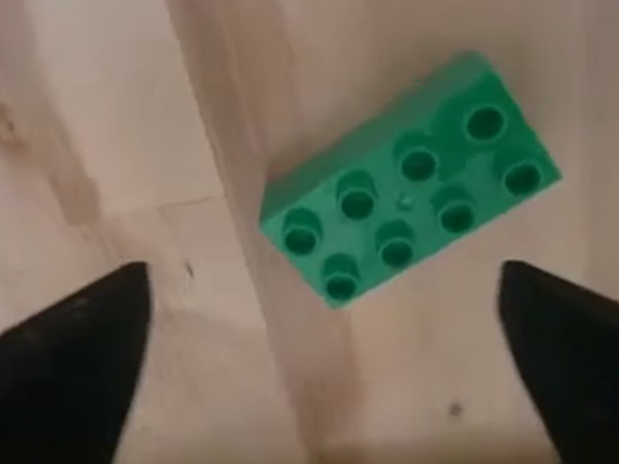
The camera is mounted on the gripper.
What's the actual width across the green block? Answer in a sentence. A grasp on the green block requires a jaw opening of about 3.6 cm.
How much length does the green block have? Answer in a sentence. The object referred to as the green block is roughly 6.4 cm long.
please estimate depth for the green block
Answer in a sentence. The camera sees the green block at a depth of 13.2 cm.
